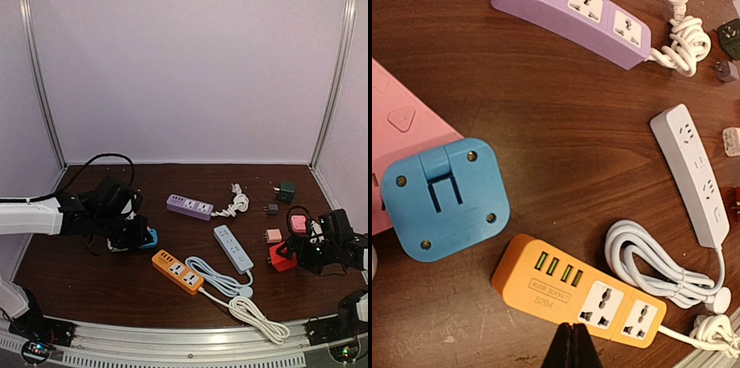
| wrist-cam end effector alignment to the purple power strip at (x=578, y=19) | 0.005 m right, 0.145 m up |
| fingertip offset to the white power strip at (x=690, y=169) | 0.124 m right, 0.006 m up, 0.184 m forward |
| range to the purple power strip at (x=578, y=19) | 0.195 m |
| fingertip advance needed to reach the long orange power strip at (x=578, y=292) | 0.075 m |
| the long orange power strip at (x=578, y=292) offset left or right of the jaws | 0.005 m right |
